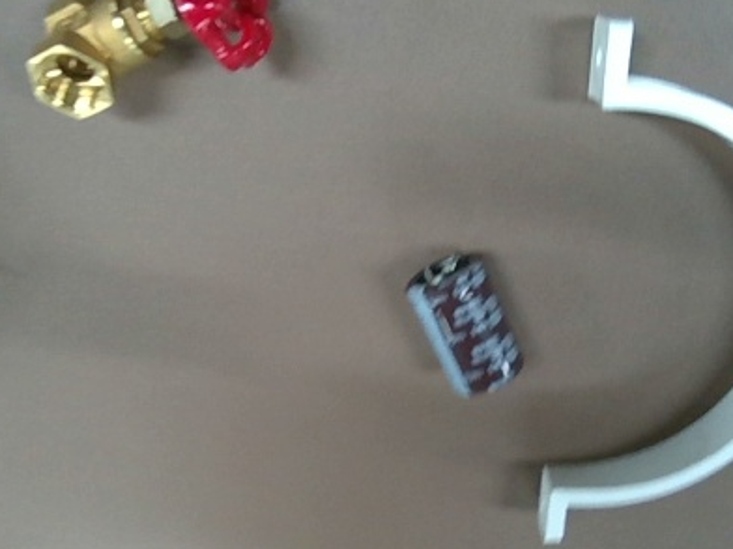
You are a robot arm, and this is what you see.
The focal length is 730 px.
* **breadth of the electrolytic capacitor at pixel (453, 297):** 2.9 centimeters
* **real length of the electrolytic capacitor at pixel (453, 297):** 5.2 centimeters
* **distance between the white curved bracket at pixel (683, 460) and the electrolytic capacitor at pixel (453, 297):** 11.9 centimeters
